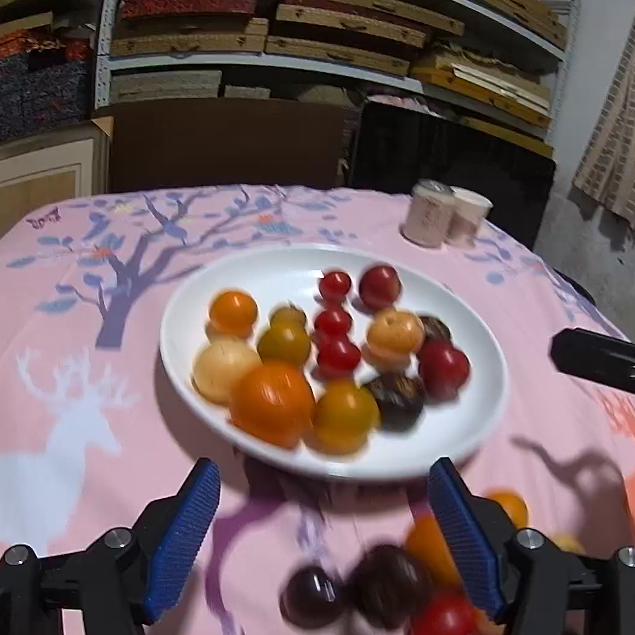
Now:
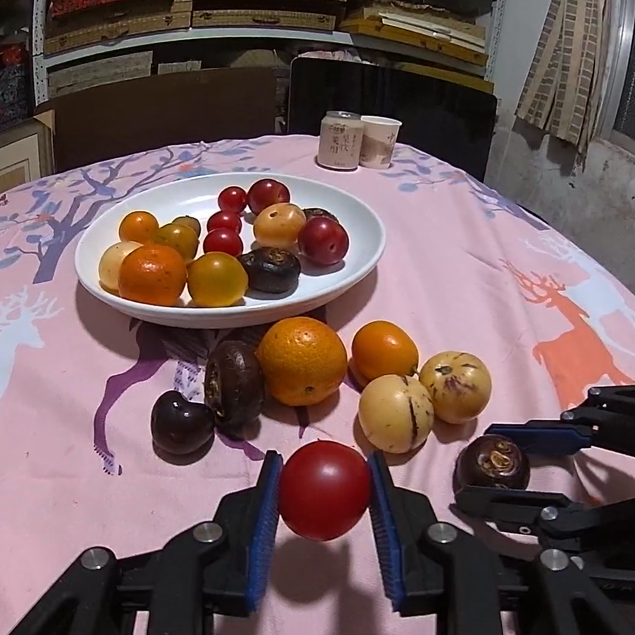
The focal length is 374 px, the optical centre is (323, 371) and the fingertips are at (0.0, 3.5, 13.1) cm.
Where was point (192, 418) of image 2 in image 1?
[341, 602]
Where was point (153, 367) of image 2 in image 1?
[269, 511]
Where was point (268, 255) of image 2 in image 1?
[396, 384]
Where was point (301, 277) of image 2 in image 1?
[424, 412]
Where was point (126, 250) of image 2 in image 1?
[238, 361]
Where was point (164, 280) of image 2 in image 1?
[293, 417]
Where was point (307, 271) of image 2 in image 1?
[427, 404]
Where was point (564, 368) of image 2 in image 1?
out of view
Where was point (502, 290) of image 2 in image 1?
[596, 423]
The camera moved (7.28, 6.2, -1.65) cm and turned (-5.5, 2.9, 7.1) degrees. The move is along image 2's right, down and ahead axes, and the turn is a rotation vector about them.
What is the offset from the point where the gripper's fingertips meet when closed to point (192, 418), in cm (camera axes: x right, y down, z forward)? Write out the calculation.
Same point in image 1: (341, 602)
Lens distortion: too large to triangulate
Estimated depth ≈ 16.6 cm
Right of the camera ≈ -6.1 cm
Down from the camera ≈ 2.2 cm
Offset = (right, down, depth) − fingertips = (-6.1, 2.2, 16.6) − (0.0, 3.5, 13.1) = (-6.1, -1.3, 3.5) cm
Would the fingertips close on that exact spot? no
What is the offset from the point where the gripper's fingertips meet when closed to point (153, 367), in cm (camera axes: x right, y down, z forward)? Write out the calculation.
Same point in image 1: (269, 511)
Lens distortion: too large to triangulate
Estimated depth ≈ 21.1 cm
Right of the camera ≈ -10.3 cm
Down from the camera ≈ -0.2 cm
Offset = (right, down, depth) − fingertips = (-10.3, -0.2, 21.1) − (0.0, 3.5, 13.1) = (-10.3, -3.7, 8.0) cm
Would the fingertips close on that exact spot? no
